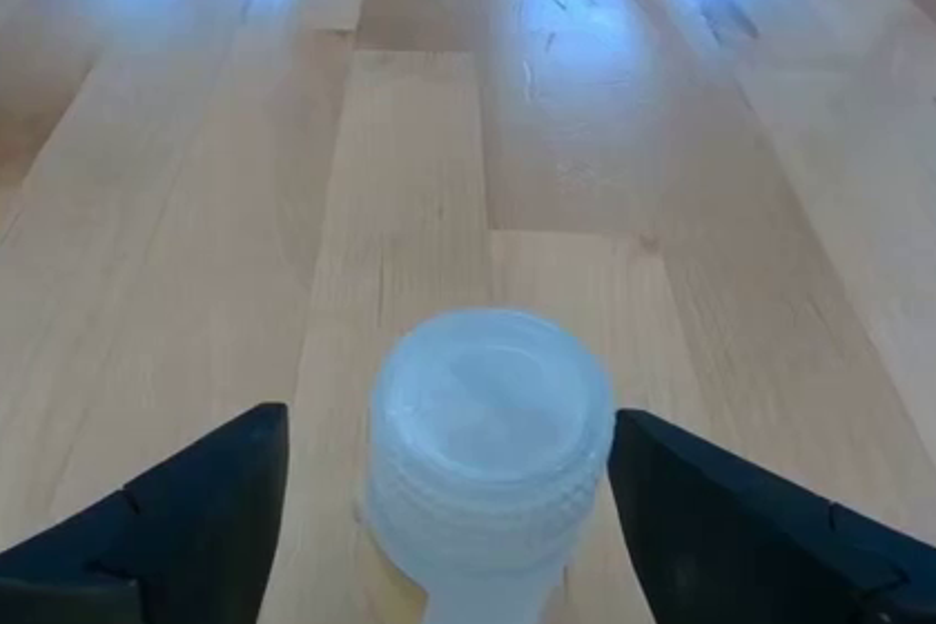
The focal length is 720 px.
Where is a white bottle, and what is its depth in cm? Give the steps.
Pixel: (493, 397)
Edge pixels: (367, 477), (592, 497)
Size in the image = sqrt((592 - 367)^2 + (497 - 477)^2) = 226 px
Real size: about 3.0 cm
Depth = focal length * real size / size in the image = 720 * 3.0 / 226 = 9.6 cm
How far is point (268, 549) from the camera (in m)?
0.087
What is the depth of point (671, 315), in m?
0.183
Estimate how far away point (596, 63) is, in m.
0.268
